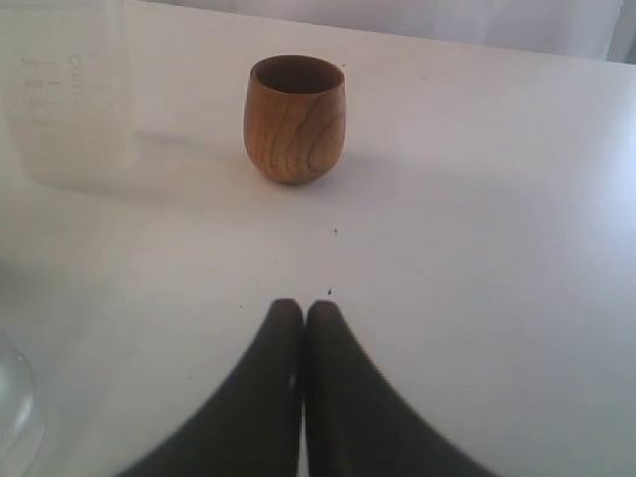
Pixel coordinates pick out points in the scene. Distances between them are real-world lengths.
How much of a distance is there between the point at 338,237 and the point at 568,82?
0.38 metres

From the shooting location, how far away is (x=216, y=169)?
1.483 feet

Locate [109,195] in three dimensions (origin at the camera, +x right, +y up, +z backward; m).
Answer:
(-0.149, 0.030, -0.416)

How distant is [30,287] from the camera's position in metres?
0.34

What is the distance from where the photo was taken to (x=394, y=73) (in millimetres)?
622

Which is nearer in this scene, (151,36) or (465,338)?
(465,338)

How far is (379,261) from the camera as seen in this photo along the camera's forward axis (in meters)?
0.38

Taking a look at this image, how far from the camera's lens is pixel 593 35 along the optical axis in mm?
706

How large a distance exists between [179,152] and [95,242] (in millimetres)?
121

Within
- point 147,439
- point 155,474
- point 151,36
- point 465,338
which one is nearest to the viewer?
point 155,474

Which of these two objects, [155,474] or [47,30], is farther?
[47,30]

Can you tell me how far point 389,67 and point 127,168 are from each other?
1.049 ft

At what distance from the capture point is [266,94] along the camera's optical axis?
388 mm

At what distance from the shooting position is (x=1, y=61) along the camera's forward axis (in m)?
0.36

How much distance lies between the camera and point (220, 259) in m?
0.37

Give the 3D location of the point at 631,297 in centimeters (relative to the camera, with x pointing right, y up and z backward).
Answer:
(19.2, -3.6, -37.4)

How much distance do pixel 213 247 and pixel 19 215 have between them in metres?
0.14

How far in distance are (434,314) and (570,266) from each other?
108 millimetres

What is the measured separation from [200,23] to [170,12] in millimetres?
54

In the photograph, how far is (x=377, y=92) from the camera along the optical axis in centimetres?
58.2

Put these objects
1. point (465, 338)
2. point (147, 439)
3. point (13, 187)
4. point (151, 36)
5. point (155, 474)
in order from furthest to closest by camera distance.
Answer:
point (151, 36), point (13, 187), point (465, 338), point (147, 439), point (155, 474)

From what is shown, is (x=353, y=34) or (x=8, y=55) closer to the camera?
(x=8, y=55)

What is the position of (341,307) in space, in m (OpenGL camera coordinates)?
(0.014, -0.040, -0.349)
